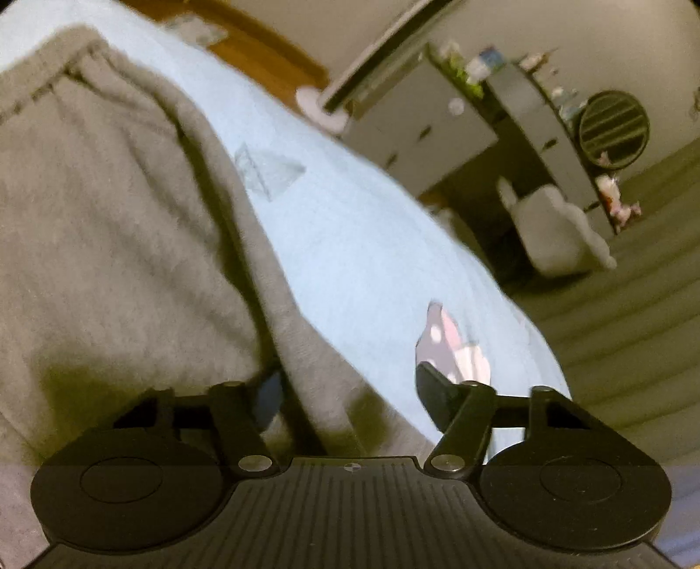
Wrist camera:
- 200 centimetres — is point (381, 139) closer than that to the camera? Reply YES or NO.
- YES
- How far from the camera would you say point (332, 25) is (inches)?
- 44.0 inches
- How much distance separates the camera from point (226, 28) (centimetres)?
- 112.6 centimetres
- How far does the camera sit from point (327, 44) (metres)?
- 1.197 metres
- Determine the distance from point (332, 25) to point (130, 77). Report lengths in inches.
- 56.3 inches
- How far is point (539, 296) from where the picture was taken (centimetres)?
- 142.0 centimetres
